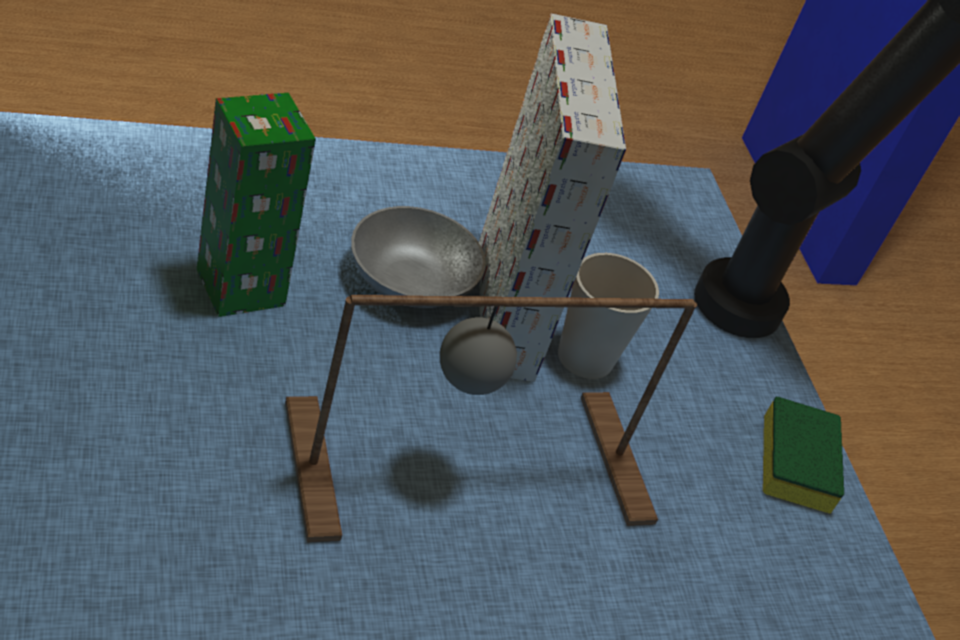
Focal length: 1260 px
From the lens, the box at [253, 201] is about 1.17 meters away.
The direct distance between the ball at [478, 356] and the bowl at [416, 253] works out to 0.36 meters.
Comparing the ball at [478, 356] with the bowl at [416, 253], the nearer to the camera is the ball.
